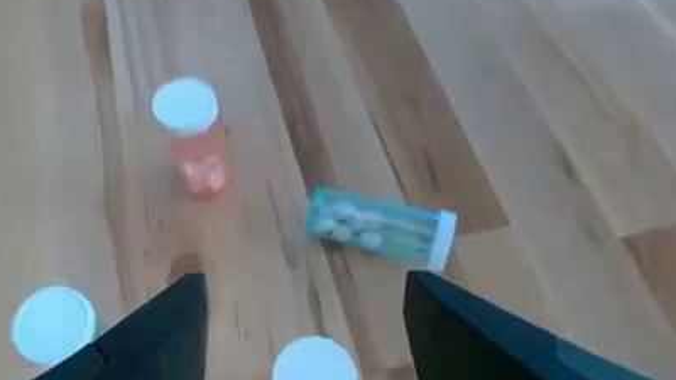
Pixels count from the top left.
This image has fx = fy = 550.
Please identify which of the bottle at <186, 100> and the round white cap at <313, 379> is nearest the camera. round white cap
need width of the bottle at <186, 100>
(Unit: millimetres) 24
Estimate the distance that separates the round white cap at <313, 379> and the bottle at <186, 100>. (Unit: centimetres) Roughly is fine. 12
